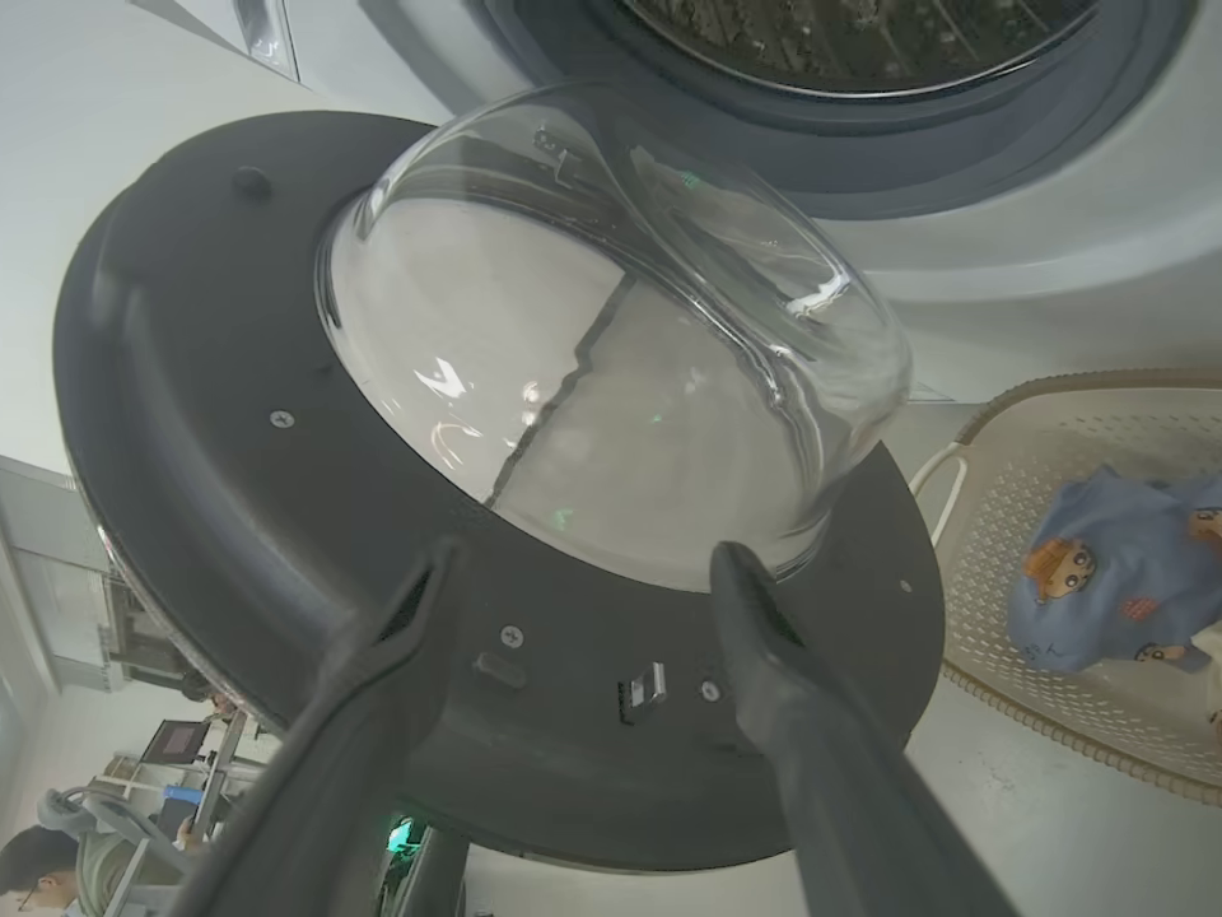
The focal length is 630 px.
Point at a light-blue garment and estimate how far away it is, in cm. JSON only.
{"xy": [1164, 581], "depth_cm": 41.2}
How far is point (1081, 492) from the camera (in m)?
0.431
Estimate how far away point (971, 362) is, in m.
0.530
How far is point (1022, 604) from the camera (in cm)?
46.7
